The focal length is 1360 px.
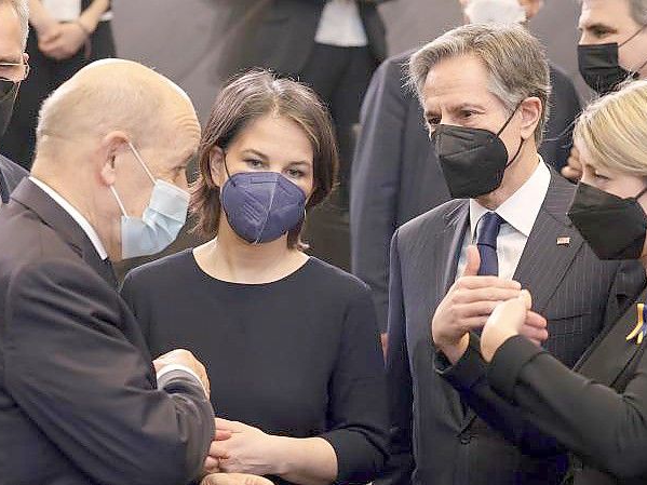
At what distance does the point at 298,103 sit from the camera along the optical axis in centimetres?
330

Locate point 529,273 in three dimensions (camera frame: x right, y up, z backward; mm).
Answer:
(491, -75, -3238)

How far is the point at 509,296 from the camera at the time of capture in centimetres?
295

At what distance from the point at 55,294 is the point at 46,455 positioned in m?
0.31

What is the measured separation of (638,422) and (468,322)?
0.46m

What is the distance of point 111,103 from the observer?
8.91ft

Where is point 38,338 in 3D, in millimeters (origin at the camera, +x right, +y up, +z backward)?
(-525, -177, -2524)

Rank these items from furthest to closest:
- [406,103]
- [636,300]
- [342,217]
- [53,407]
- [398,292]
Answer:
1. [342,217]
2. [406,103]
3. [398,292]
4. [636,300]
5. [53,407]

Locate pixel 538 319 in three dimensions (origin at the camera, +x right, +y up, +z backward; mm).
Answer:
(460, -164, -2916)

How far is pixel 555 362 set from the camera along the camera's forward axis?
2.78m

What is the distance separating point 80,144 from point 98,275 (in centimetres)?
27

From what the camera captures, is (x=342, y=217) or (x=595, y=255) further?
(x=342, y=217)

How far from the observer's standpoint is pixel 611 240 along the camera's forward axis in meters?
2.97

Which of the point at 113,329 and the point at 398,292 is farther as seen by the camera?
the point at 398,292

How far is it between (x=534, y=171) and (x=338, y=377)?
72cm

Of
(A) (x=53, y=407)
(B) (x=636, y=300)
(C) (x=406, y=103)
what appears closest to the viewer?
(A) (x=53, y=407)

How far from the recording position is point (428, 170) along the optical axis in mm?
4533

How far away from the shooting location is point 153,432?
101 inches

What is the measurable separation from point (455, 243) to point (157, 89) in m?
0.97

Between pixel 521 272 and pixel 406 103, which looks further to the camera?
pixel 406 103

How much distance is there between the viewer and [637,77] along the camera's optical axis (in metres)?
4.32

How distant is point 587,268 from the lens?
3.23 metres

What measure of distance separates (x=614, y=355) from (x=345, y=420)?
0.67 metres
